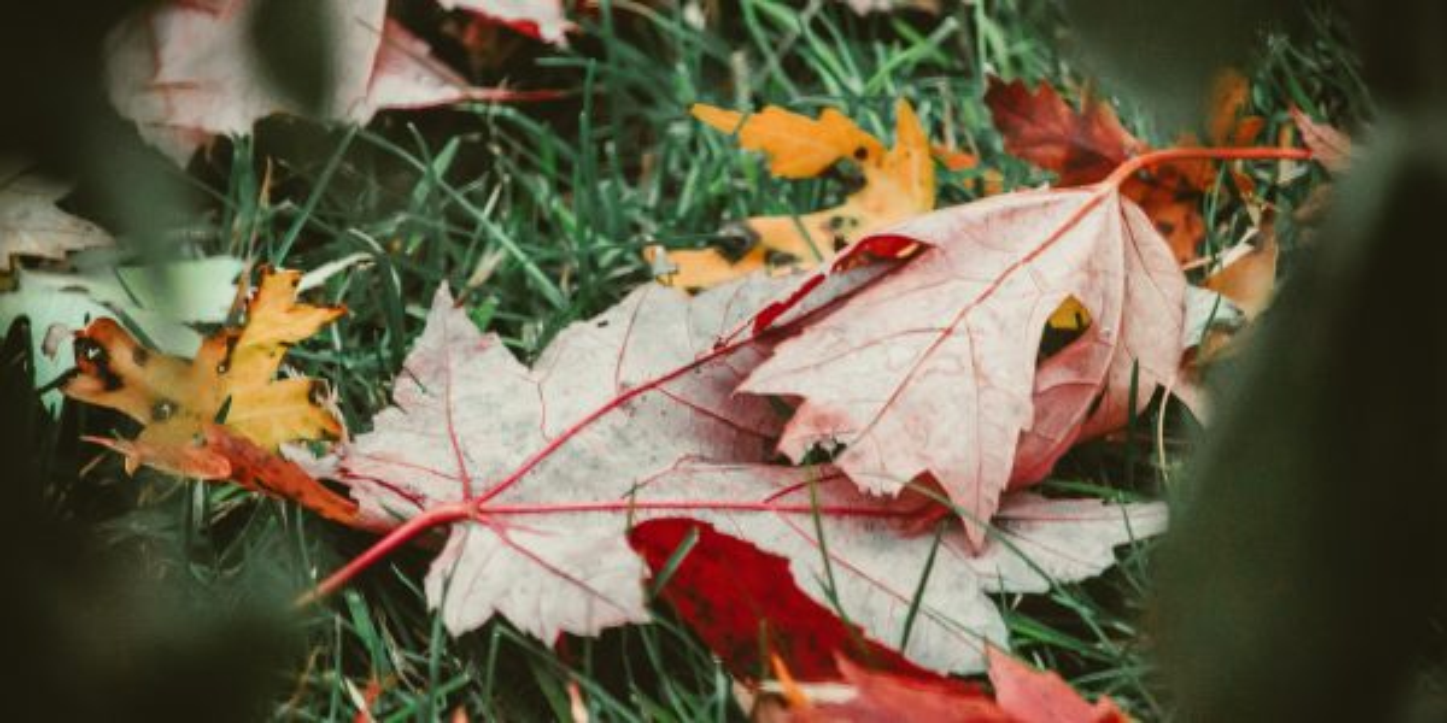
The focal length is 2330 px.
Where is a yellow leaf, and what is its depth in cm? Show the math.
Position in the image: (211, 381)
Edge pixels: (66, 394), (343, 309)
Size in pixels = √((343 - 66)² + (394 - 309)²) = 290 px
Real size ≈ 4.8 cm
Depth = focal length · real size / size in pixels = 2330 · 4.8 / 290 = 38.6 cm
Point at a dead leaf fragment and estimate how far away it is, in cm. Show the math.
Position in the image: (652, 463)
Edge pixels: (377, 420), (1093, 572)
Size in pixels = √((1093 - 377)² + (572 - 420)²) = 732 px
Real size ≈ 11.4 cm
Depth = focal length · real size / size in pixels = 2330 · 11.4 / 732 = 36.3 cm
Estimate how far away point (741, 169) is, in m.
0.483
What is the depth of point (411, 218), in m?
0.449
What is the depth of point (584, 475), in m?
0.363
